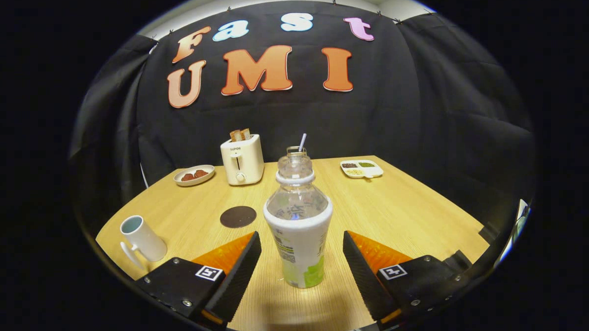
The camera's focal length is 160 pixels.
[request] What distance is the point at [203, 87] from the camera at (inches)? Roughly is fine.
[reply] 27 in.
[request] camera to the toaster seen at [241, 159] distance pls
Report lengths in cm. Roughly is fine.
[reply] 51 cm.
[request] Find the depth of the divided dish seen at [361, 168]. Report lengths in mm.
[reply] 578 mm.
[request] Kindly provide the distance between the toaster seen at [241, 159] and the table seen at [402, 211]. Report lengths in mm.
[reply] 499 mm.
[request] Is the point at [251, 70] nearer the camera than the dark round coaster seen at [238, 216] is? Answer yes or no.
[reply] No.
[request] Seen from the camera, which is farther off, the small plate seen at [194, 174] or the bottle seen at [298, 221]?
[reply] The small plate.
